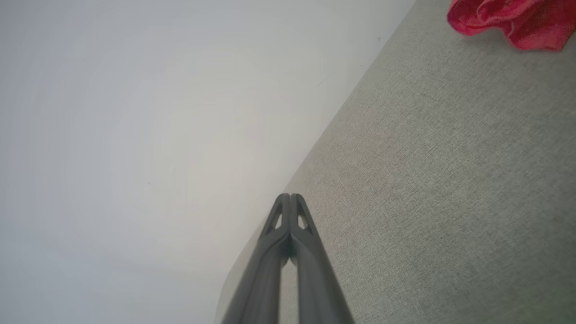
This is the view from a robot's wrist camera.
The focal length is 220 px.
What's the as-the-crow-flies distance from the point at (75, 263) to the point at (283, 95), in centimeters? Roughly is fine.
96 cm
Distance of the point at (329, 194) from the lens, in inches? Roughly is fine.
12 in
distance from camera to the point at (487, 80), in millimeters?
166 mm
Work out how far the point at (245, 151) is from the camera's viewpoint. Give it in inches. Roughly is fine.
24 in
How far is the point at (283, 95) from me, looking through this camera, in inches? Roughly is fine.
23 in
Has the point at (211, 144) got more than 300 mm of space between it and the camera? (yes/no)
Yes
